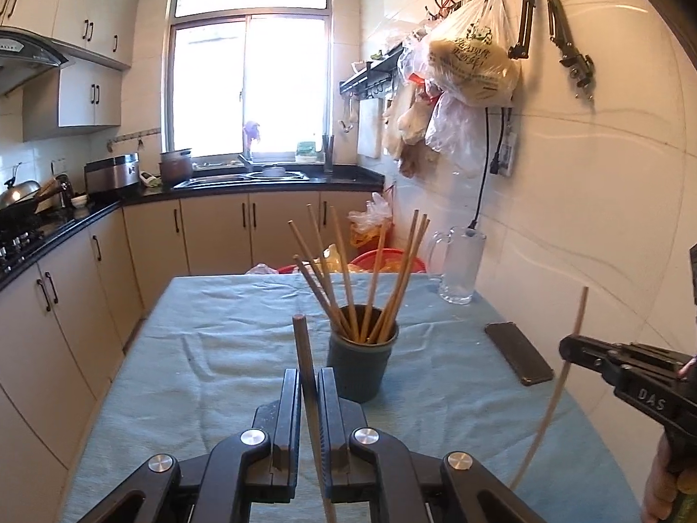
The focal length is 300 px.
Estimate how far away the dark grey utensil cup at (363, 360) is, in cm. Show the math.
True size ≈ 7.1 cm
Opposite edges: (327, 356), (387, 363)
Size in pixels = √((387 - 327)² + (363 - 356)²) = 60 px
Distance = focal length · true size / size in pixels = 300 · 7.1 / 60 = 35.5 cm
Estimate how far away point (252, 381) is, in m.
0.389
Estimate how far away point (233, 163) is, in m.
1.838
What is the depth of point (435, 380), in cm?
39.8
